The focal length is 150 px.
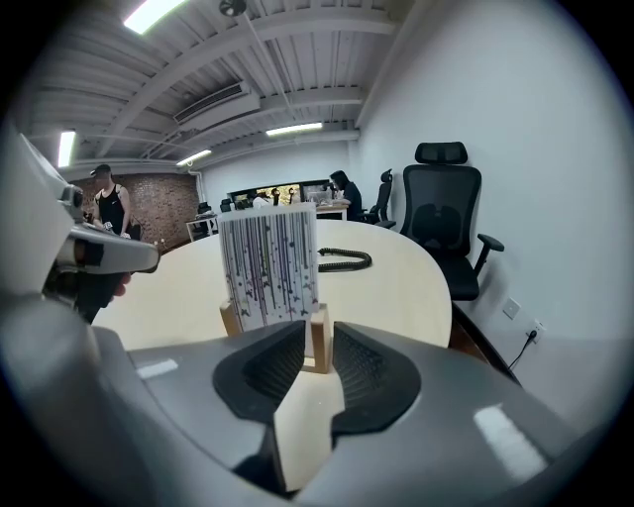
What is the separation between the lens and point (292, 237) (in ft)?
0.39

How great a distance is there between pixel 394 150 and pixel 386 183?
457 millimetres

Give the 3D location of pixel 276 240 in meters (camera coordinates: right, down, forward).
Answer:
(-0.035, -0.007, 0.119)

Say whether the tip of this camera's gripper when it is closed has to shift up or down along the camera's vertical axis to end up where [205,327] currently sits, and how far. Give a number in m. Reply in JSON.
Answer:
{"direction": "down", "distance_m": 0.057}

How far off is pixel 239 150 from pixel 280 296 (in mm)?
4766

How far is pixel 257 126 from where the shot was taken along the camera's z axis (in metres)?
2.98

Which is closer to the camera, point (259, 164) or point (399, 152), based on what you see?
point (399, 152)

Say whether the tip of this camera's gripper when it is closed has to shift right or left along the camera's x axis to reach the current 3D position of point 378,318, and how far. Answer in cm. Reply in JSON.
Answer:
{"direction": "right", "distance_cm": 8.1}

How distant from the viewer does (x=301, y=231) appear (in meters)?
0.12

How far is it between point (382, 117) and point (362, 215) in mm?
1588

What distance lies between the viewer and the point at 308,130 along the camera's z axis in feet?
10.31

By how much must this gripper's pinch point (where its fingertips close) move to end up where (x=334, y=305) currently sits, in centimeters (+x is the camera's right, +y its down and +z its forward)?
(2.7, 2.8, 9.5)

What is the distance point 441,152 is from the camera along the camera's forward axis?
0.71 meters

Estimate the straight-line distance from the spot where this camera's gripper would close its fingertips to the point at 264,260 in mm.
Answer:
59

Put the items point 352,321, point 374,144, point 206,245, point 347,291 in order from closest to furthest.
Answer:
point 352,321, point 347,291, point 206,245, point 374,144

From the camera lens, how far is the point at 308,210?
4.51 inches

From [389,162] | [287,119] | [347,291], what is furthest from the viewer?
[287,119]

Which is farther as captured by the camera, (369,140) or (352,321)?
(369,140)

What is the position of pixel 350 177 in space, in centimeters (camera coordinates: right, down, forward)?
(82.0, -190.7, 377.4)

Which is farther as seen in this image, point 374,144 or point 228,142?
point 228,142

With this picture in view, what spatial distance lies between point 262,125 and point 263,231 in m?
4.46

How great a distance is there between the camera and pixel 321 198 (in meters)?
2.18

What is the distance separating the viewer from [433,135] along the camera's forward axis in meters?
0.87

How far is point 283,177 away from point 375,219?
10.673 ft

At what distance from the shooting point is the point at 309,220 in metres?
0.12

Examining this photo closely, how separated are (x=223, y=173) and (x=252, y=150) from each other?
1355 millimetres

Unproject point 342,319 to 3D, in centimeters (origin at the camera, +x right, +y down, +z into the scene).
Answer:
(2.8, 9.0, 17.6)
